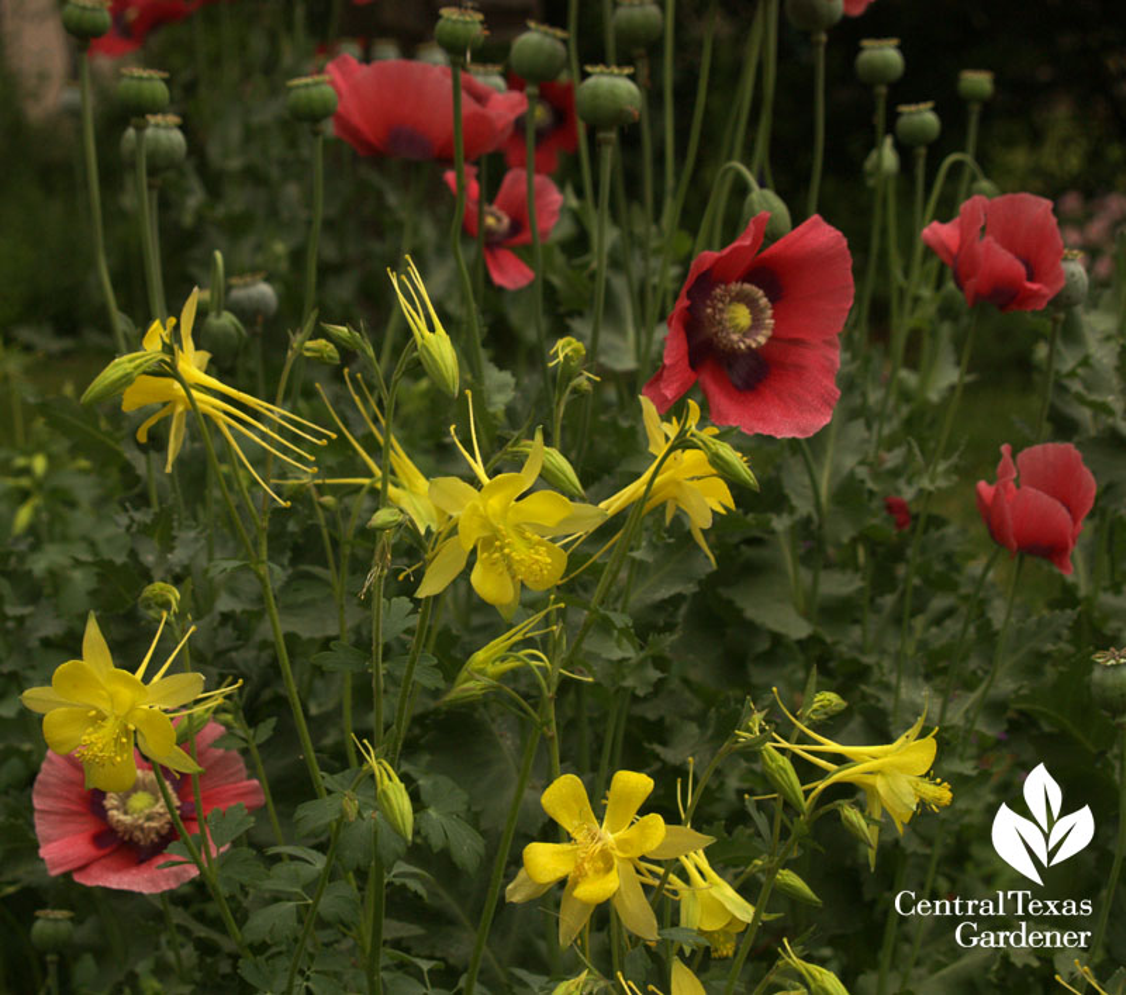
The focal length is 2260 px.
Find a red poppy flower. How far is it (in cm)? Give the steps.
Position in the image: (130, 818)
Opposite edges: (40, 843), (256, 781)
Apparent span = √((256 - 40)² + (843 - 781)²) = 225 px
True span ≈ 8.6 cm
Distance from the camera = focal length · true span / apparent span = 2260 · 8.6 / 225 = 86.4 cm
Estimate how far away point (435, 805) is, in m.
0.74
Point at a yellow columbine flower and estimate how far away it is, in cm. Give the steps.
Position in the image: (211, 400)
Opposite edges: (144, 349), (313, 467)
Apparent span = √((313 - 144)² + (467 - 349)²) = 206 px
True span ≈ 6.9 cm
Distance from the camera = focal length · true span / apparent span = 2260 · 6.9 / 206 = 75.7 cm
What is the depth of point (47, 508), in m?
1.23
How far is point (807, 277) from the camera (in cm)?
87.1
